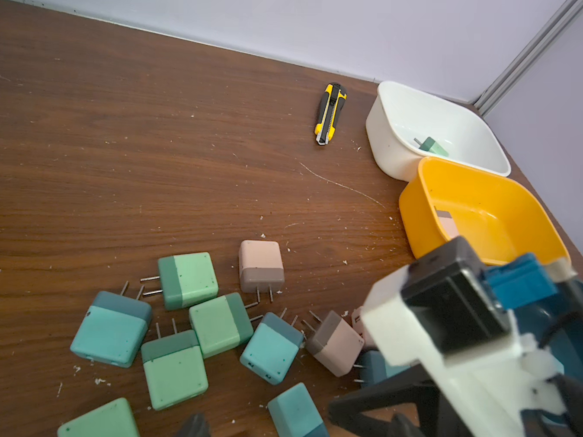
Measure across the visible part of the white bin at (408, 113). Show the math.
Physical span ≈ 26.0 cm
Opposite edges: (366, 120), (510, 169)
Span in the image = √((510 - 366)² + (169 - 120)²) = 152 px
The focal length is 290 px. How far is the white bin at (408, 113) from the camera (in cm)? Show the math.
Depth = focal length × physical span / span in the image = 290 × 26.0 / 152 = 49.6 cm
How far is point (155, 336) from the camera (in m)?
0.25
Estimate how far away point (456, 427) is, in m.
0.14
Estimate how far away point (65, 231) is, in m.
0.26
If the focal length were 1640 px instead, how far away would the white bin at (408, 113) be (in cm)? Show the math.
Depth = focal length × physical span / span in the image = 1640 × 26.0 / 152 = 280.5 cm
